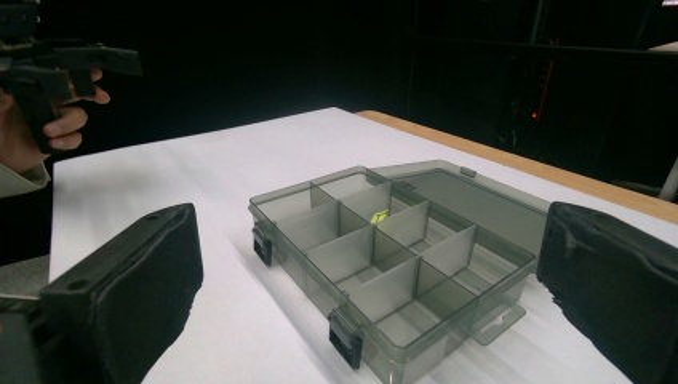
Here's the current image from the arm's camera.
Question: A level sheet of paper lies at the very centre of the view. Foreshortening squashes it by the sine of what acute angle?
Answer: 27°

